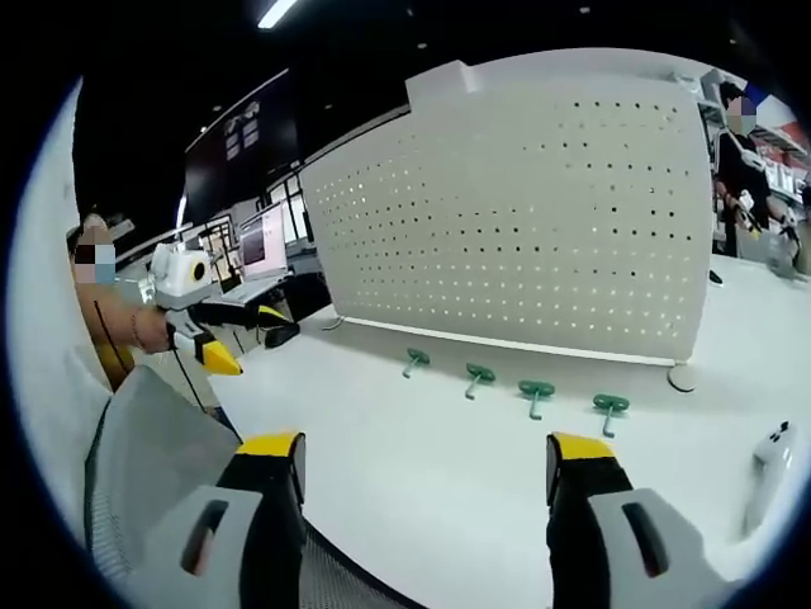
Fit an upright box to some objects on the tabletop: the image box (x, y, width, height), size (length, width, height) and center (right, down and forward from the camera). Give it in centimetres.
- green hook: [518, 381, 37, 39]; [3.9, 3.7, 1.7]; [15.4, 10.5, 26.9] cm

